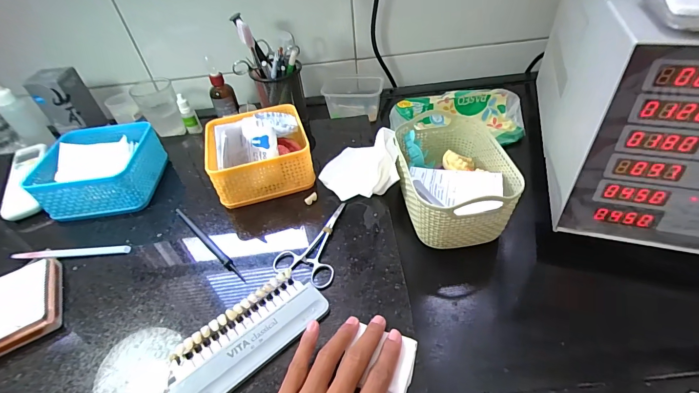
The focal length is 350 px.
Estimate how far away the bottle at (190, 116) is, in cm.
62.0
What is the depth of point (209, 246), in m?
0.411
